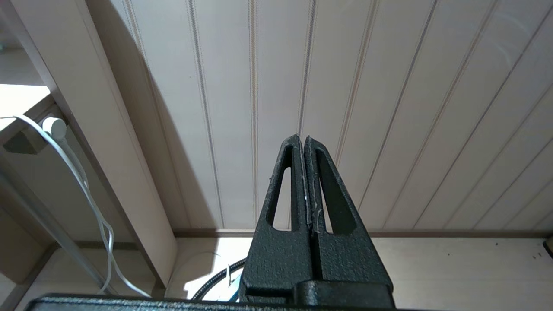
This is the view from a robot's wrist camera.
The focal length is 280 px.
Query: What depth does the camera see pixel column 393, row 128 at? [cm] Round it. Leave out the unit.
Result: 72
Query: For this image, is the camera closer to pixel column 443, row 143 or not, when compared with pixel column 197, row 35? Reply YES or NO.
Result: NO.
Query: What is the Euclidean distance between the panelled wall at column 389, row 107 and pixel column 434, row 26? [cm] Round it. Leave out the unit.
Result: 19
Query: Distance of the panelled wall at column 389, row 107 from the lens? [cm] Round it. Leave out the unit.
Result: 68
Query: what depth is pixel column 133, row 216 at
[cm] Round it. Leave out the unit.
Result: 69
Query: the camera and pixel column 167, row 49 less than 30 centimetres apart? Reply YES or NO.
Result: NO.
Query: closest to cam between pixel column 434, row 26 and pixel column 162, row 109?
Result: pixel column 434, row 26
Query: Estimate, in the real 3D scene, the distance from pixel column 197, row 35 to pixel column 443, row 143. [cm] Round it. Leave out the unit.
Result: 67
